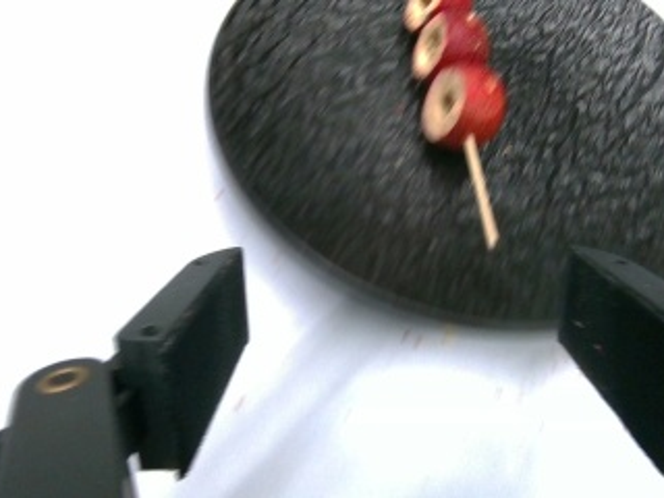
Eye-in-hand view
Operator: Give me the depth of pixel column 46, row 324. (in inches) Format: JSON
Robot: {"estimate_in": 5.9}
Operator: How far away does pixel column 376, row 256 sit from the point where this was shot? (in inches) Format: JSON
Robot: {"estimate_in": 5.7}
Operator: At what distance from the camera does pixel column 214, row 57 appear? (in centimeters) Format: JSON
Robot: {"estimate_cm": 17.3}
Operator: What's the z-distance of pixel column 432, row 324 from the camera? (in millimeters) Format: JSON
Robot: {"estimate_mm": 155}
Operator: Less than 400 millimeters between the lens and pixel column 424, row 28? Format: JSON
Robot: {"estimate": true}
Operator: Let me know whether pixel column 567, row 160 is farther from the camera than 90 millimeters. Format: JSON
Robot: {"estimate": true}
